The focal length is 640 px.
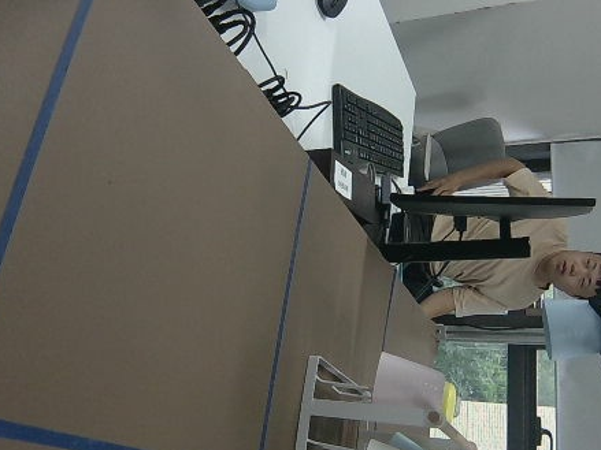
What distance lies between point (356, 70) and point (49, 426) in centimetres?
105.8

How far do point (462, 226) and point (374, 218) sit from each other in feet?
0.595

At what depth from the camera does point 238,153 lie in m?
0.665

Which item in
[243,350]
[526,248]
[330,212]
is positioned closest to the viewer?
[243,350]

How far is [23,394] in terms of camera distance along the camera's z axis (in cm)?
40.5

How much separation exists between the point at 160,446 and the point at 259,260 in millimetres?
233

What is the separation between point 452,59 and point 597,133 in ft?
2.778

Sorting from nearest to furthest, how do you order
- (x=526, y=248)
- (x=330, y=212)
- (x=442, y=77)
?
1. (x=330, y=212)
2. (x=526, y=248)
3. (x=442, y=77)

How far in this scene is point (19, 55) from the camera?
1.357 ft

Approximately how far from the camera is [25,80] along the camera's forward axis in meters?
0.416

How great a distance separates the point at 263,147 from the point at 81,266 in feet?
1.013

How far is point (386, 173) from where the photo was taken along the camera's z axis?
56.87 inches

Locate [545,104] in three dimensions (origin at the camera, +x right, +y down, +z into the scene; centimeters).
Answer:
(104.2, -51.2, 269.5)

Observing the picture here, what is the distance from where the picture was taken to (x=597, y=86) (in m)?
2.537

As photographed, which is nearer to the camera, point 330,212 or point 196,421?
point 196,421

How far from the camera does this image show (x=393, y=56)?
1.604 meters

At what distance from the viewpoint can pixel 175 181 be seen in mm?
563

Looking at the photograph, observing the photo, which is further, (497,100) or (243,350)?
(497,100)

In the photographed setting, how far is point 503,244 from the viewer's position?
48.11 inches

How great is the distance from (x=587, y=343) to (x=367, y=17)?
0.912 metres

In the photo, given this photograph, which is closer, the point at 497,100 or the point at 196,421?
the point at 196,421

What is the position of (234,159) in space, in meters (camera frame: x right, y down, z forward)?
(-0.068, -0.068, 0.659)

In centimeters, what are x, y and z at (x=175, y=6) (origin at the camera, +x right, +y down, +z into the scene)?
(-11.1, -19.5, 57.1)
